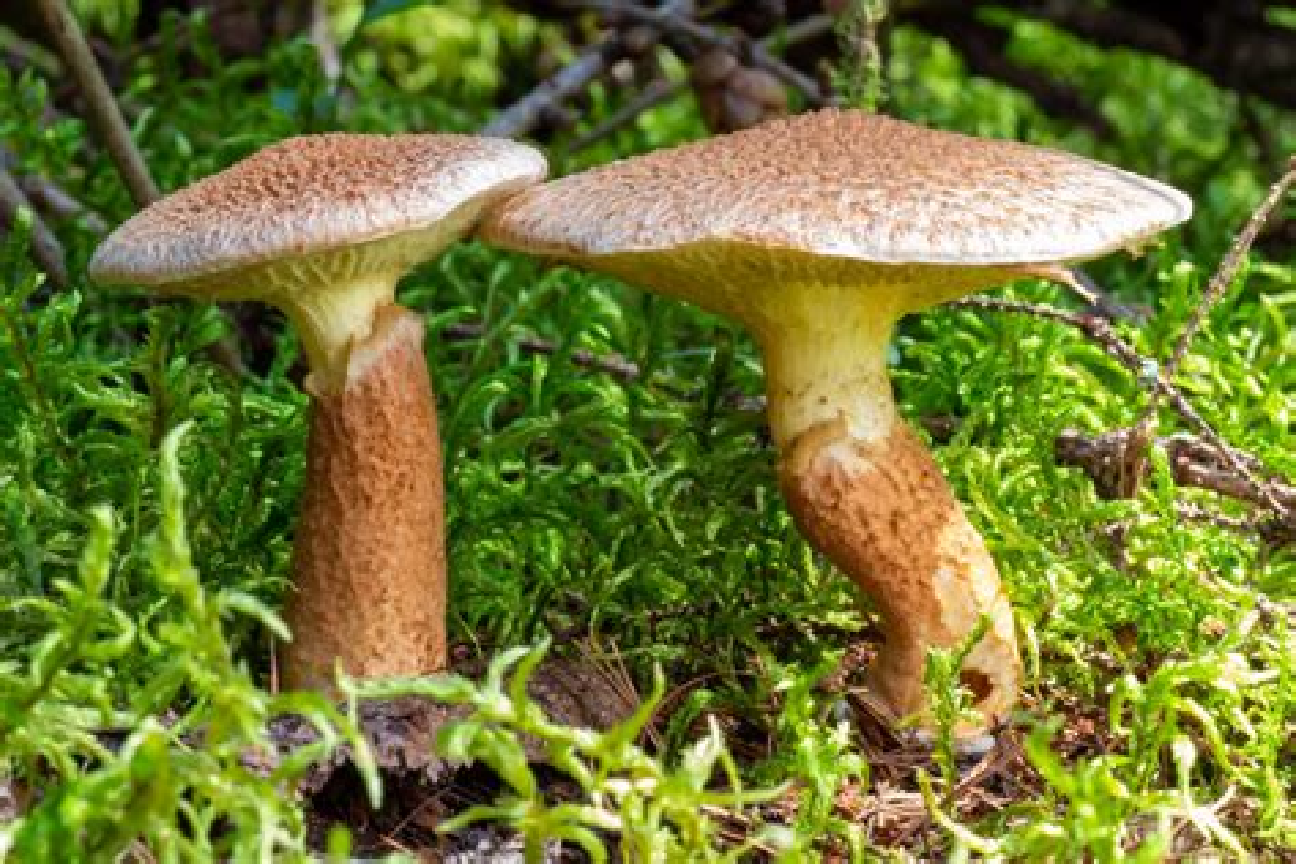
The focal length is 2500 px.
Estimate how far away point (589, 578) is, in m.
0.36
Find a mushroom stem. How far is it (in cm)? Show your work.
Pixel: (881, 501)
Edge pixels: (799, 293), (991, 720)
Apparent span = sqrt((991 - 799)^2 + (720 - 293)^2) = 468 px
Physical span ≈ 6.3 cm
Depth = focal length * physical span / apparent span = 2500 * 6.3 / 468 = 33.7 cm
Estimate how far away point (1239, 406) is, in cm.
41.2
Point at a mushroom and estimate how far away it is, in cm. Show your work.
Pixel: (835, 324)
Edge pixels: (753, 132), (1015, 695)
Apparent span = sqrt((1015 - 753)^2 + (695 - 132)^2) = 621 px
Physical span ≈ 7.8 cm
Depth = focal length * physical span / apparent span = 2500 * 7.8 / 621 = 31.4 cm
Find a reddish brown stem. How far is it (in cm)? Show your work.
Pixel: (373, 520)
Edge pixels: (359, 676), (392, 307)
Apparent span = sqrt((392 - 359)^2 + (676 - 307)^2) = 370 px
Physical span ≈ 5.0 cm
Depth = focal length * physical span / apparent span = 2500 * 5.0 / 370 = 33.8 cm
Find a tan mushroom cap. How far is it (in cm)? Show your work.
Pixel: (848, 198)
Edge pixels: (488, 220), (1188, 198)
Apparent span = sqrt((1188 - 488)^2 + (220 - 198)^2) = 700 px
Physical span ≈ 8.5 cm
Depth = focal length * physical span / apparent span = 2500 * 8.5 / 700 = 30.4 cm
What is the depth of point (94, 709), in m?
0.29
